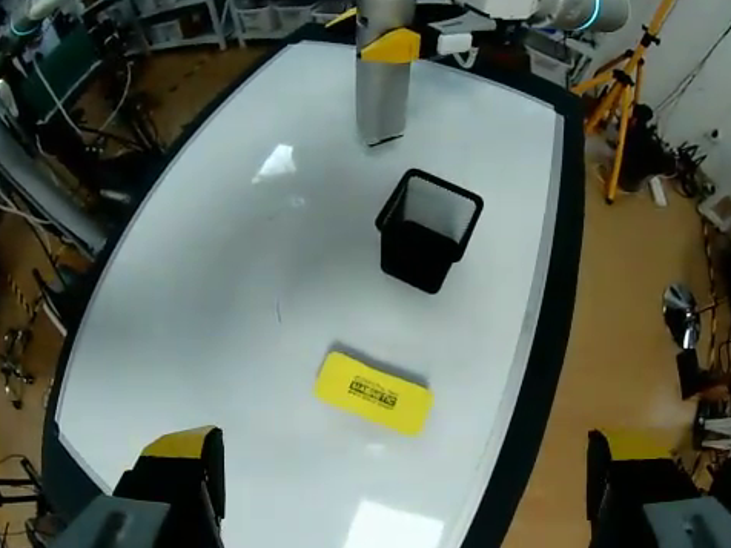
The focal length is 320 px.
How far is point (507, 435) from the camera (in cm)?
31.6
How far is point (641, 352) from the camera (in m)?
1.195
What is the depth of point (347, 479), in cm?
28.7
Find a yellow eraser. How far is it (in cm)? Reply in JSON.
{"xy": [383, 398], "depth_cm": 29.3}
